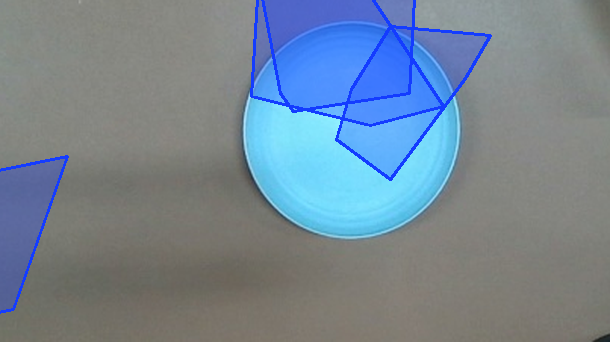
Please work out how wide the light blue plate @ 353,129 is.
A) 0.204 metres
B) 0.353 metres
A
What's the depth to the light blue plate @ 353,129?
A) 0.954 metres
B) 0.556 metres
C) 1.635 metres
B
